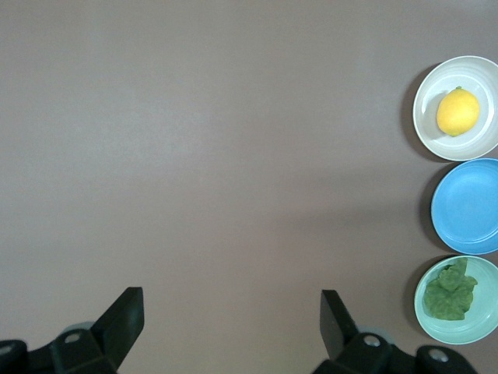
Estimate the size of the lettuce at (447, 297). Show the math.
Physical size ≈ 13.1 cm
Endpoints: (443, 319), (456, 261)
Size in the image = √((456 − 443)² + (319 − 261)²) = 59 px
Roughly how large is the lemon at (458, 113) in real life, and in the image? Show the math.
Physical size ≈ 7.4 cm
Endpoints: (443, 98), (472, 127)
Size in the image = √((472 − 443)² + (127 − 98)²) = 41 px
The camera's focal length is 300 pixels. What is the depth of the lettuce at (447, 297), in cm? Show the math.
Depth = focal length × physical size ÷ size in the image = 300 × 13.1 ÷ 59 = 66.6 cm
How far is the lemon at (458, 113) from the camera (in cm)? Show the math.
Depth = focal length × physical size ÷ size in the image = 300 × 7.4 ÷ 41 = 54.1 cm
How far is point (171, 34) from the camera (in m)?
0.576
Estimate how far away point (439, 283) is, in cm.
63.6
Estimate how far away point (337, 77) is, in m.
0.590
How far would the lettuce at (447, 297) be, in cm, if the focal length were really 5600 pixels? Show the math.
Depth = focal length × physical size ÷ size in the image = 5600 × 13.1 ÷ 59 = 1243.4 cm
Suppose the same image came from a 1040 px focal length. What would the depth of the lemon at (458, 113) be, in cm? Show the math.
Depth = focal length × physical size ÷ size in the image = 1040 × 7.4 ÷ 41 = 187.7 cm
